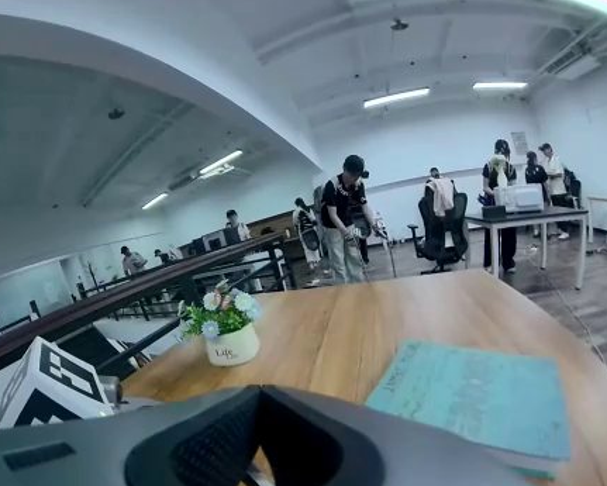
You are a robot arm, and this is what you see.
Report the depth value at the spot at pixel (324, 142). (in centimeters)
Around 462.2 centimeters
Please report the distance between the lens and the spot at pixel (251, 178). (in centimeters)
Around 503.1 centimeters
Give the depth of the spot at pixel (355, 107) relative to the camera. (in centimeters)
Around 406.8 centimeters
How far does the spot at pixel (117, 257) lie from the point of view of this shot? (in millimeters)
Around 3985 millimeters
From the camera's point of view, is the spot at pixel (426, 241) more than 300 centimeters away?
No
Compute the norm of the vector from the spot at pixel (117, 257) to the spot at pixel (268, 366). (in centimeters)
Around 571.3 centimeters
